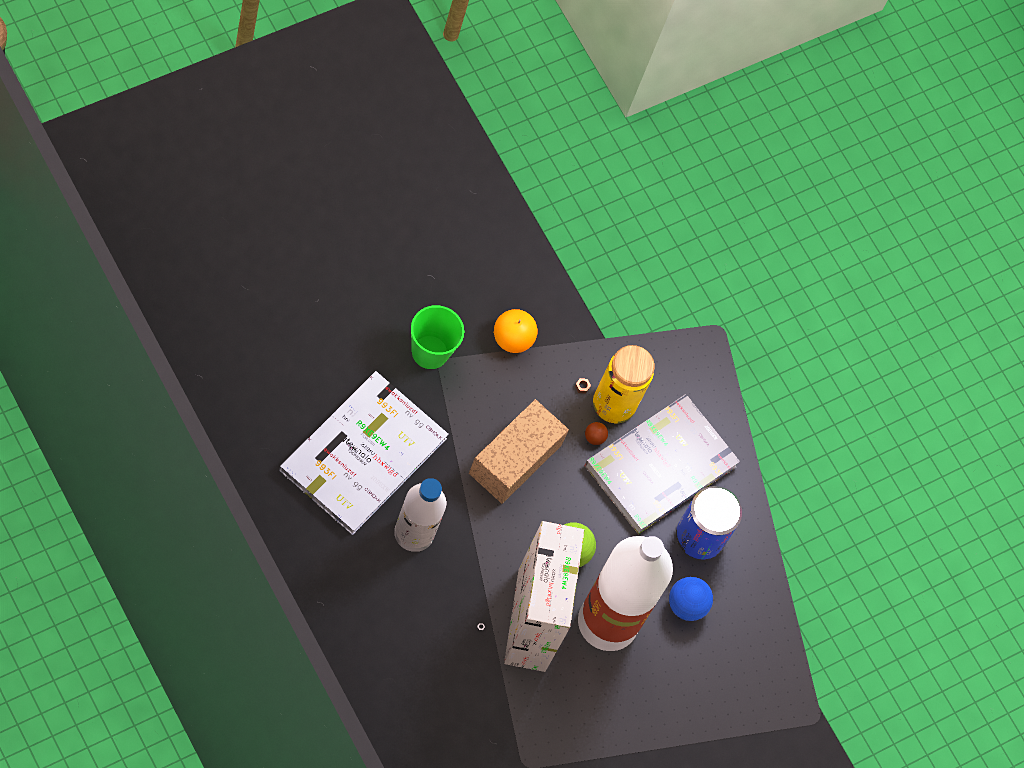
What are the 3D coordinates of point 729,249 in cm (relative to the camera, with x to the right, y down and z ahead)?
(38.1, -23.6, 533.0)

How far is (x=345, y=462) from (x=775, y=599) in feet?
2.13

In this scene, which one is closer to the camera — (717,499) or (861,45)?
(717,499)

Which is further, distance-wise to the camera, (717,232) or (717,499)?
(717,232)

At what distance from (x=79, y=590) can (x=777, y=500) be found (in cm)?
118.2

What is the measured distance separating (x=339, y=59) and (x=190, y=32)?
787mm

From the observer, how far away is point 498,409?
4.42m

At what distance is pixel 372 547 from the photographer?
14.142 ft

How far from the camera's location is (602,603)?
4.18 metres

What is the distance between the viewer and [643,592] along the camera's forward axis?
4090 mm

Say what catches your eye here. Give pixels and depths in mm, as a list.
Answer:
- book [363,452]: 4345 mm
- jar [624,384]: 4320 mm

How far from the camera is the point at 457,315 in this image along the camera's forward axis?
14.384 ft

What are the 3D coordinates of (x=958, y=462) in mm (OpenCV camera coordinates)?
(769, 135, 5240)

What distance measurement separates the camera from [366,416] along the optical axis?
14.330ft

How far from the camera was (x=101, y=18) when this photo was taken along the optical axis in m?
5.31

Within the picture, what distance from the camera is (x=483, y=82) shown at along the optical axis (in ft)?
17.66

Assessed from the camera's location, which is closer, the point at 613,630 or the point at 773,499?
the point at 613,630

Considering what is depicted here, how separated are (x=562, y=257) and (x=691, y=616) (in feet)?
3.69
